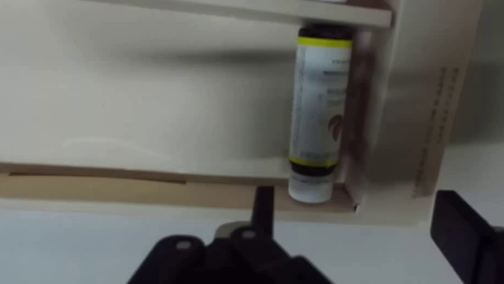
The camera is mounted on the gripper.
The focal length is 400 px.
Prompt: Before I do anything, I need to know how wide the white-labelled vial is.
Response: 2.2 cm

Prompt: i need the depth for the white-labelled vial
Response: 16.5 cm

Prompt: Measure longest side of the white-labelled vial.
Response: 7.8 cm

